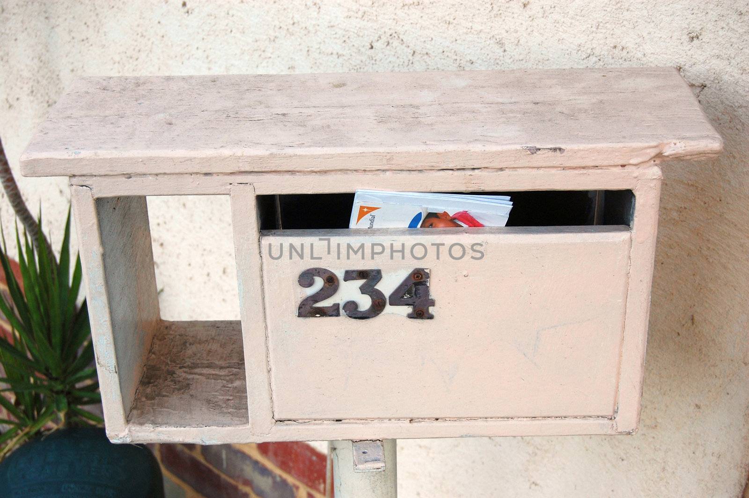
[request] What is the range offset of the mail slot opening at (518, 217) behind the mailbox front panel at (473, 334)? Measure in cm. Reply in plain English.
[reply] From the viewpoint, the mail slot opening at (518, 217) is farther than the mailbox front panel at (473, 334) by approximately 16.2 centimeters.
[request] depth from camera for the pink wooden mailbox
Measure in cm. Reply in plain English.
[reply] In camera coordinates, the pink wooden mailbox has a depth of 88.0 centimeters.
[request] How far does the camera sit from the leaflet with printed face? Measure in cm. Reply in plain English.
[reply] The depth at the leaflet with printed face is 88.6 centimeters.
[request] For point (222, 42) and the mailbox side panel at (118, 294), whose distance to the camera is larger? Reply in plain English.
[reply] Depth comparison of point (222, 42) and the mailbox side panel at (118, 294): the farther is point (222, 42).
